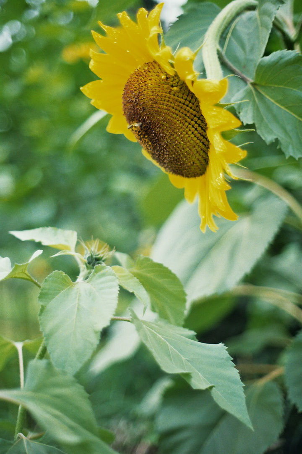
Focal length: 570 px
Between the brown flower center seen at (167, 120) and the green leaf seen at (217, 247), the more distant from the lens is the green leaf.
The longest measurement of the brown flower center seen at (167, 120) is around 0.095 meters.
